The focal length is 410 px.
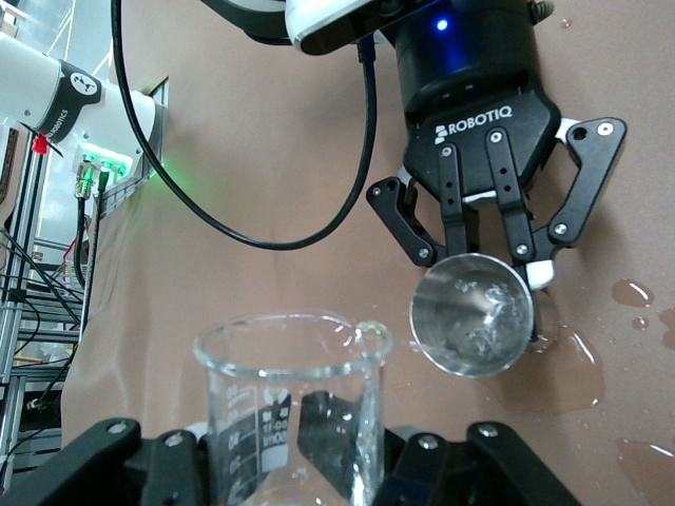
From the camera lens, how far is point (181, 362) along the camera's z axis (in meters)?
0.508

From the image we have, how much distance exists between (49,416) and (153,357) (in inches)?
38.29

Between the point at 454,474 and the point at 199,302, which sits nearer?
the point at 454,474

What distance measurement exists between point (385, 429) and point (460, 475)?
0.029 metres

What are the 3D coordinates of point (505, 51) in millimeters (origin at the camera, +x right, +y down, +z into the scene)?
(79, -97, 193)

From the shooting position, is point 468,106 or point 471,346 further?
point 468,106

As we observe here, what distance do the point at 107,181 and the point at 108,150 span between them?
0.197ft

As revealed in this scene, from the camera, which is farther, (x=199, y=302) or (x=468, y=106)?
(x=199, y=302)

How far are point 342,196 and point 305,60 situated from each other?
0.205m

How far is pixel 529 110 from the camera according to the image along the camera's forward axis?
198 millimetres

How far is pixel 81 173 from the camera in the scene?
69.6 centimetres

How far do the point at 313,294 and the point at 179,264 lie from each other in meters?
0.258

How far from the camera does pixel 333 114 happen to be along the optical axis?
441 millimetres

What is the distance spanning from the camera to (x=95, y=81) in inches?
25.20

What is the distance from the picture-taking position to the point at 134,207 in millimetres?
697

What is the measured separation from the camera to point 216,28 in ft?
2.174

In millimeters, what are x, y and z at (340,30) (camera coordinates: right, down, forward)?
(0, -112, 202)

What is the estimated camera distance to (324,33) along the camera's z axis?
0.663 ft

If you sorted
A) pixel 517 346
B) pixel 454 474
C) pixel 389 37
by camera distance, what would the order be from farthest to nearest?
pixel 389 37, pixel 517 346, pixel 454 474

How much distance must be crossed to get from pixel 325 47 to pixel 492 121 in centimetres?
9.4

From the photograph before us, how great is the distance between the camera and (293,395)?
0.106 m

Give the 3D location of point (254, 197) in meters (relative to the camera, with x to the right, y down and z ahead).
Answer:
(-0.103, -0.069, 0.493)

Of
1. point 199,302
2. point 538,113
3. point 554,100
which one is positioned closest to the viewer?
point 538,113
